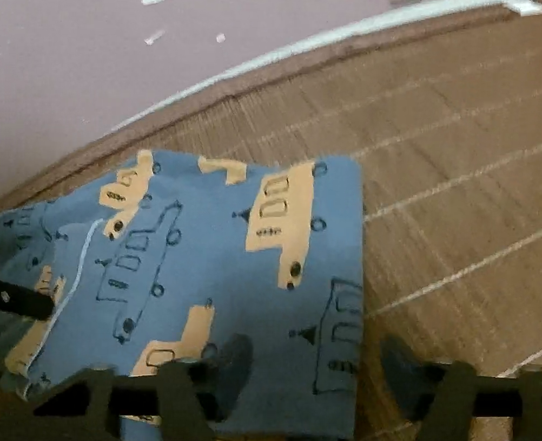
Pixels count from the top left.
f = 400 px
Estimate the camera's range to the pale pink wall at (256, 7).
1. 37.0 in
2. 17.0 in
2
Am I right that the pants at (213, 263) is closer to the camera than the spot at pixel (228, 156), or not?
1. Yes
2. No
1
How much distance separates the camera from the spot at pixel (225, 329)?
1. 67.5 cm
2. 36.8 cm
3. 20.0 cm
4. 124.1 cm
3
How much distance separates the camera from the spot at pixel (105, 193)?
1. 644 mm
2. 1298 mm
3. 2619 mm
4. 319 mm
4
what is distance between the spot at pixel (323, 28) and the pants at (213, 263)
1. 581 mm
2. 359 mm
2
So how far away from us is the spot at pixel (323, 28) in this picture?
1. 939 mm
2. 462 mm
2
